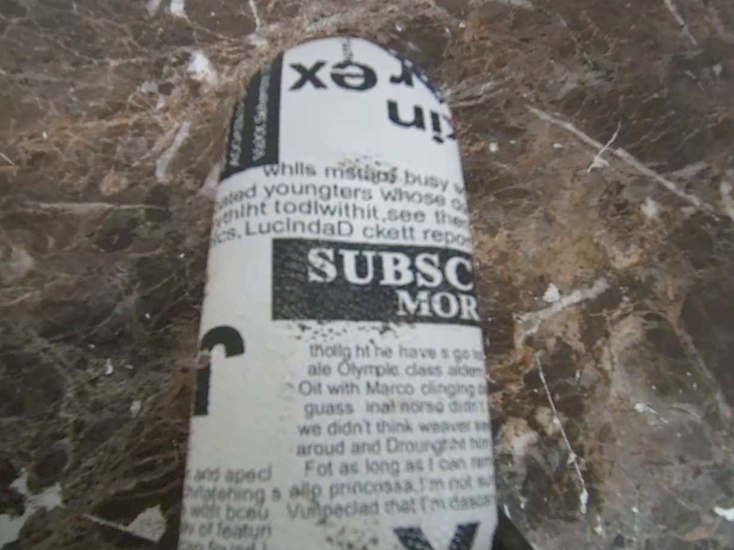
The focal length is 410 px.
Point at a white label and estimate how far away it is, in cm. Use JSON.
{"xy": [339, 506], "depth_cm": 6.7}
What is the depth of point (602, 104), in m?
0.18
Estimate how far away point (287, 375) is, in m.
0.07
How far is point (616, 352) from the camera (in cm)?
14.4
